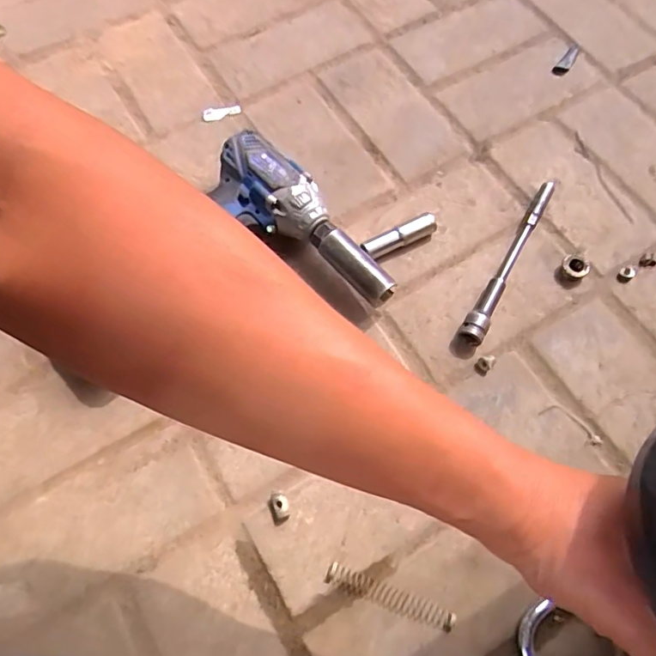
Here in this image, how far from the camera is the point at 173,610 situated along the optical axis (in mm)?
425

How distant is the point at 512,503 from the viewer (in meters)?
0.218

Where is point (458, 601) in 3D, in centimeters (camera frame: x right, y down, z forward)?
(10.3, 21.6, 42.5)

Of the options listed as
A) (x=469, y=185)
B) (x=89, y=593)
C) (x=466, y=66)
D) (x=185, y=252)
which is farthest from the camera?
(x=466, y=66)

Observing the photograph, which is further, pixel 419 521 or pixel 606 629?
pixel 419 521

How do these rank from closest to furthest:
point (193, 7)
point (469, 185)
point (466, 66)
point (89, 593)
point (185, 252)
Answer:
point (185, 252) < point (89, 593) < point (469, 185) < point (466, 66) < point (193, 7)

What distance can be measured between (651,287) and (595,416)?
14.7 centimetres

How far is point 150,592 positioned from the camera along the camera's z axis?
43.0cm

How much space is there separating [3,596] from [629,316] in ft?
1.948

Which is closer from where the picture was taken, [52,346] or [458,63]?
[52,346]

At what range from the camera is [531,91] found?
602 mm

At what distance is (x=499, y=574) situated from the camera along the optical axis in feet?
1.398

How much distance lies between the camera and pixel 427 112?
0.613 metres

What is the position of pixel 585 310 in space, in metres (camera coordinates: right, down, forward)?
(0.245, -0.017, 0.507)

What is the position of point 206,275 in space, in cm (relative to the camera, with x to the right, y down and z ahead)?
(-4.4, -1.9, 19.5)

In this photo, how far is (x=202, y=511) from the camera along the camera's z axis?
45.2cm

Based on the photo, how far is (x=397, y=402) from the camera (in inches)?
8.52

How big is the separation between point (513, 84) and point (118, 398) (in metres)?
0.541

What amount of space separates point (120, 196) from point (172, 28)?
61.0cm

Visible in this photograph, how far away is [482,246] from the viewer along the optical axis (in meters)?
0.542

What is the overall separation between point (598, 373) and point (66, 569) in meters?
0.483

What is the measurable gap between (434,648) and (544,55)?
0.627 meters

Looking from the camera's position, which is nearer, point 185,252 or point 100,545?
point 185,252
